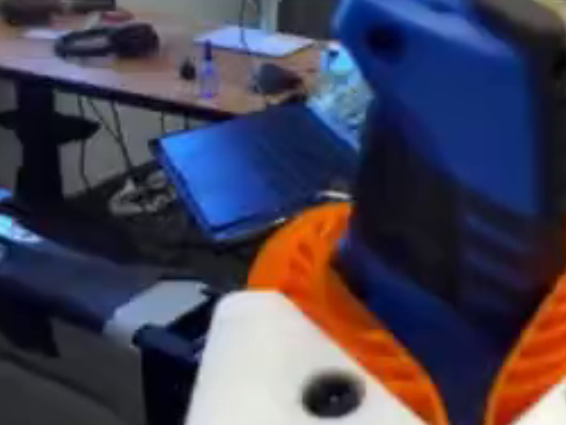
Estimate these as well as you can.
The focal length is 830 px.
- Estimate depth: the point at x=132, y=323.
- roughly 16.4 inches
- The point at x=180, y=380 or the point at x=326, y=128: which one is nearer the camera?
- the point at x=180, y=380
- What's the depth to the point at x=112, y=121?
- roughly 114.0 inches
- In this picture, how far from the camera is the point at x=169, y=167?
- roughly 45.5 inches
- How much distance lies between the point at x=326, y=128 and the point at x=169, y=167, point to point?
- roughly 9.9 inches
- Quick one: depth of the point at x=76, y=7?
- roughly 92.0 inches
